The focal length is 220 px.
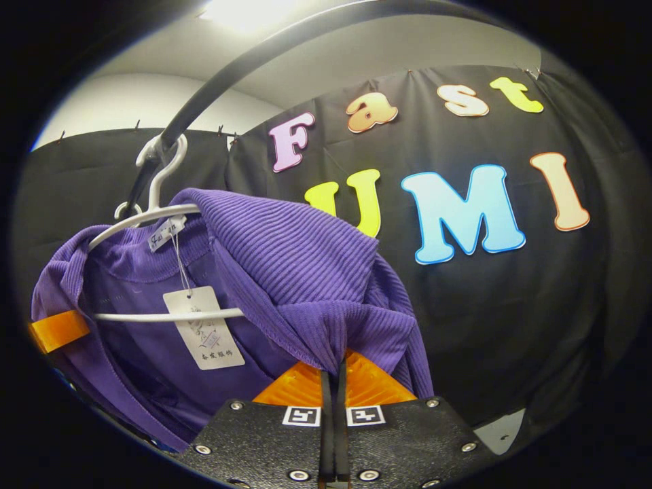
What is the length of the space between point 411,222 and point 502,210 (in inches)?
12.24

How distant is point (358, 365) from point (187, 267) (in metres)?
0.16

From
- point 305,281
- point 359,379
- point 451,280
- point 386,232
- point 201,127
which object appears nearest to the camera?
point 359,379

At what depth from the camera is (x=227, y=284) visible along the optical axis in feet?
0.39

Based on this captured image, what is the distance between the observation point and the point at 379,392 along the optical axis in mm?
77

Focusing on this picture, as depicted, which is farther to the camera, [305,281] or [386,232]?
[386,232]

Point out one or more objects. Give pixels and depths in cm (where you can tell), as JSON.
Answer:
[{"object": "rail", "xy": [250, 58]}, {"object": "paper tag", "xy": [203, 327], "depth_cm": 16.0}, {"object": "hanger", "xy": [155, 204]}, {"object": "purple garment", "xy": [298, 271], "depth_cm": 12.5}]

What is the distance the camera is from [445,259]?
1.924ft

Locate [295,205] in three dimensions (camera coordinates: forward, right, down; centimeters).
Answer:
(16.3, -2.4, -3.4)

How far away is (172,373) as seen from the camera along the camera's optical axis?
0.14 m

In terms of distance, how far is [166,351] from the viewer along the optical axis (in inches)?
5.85

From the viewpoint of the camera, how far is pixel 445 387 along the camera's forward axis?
1.656ft

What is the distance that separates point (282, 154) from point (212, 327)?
1031 mm

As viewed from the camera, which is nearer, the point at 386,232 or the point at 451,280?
the point at 451,280

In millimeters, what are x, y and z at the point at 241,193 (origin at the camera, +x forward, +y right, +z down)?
(1063, -447, -308)

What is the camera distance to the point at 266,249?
125 mm

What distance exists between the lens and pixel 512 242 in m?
0.48

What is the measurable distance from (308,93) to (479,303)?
285.1 cm
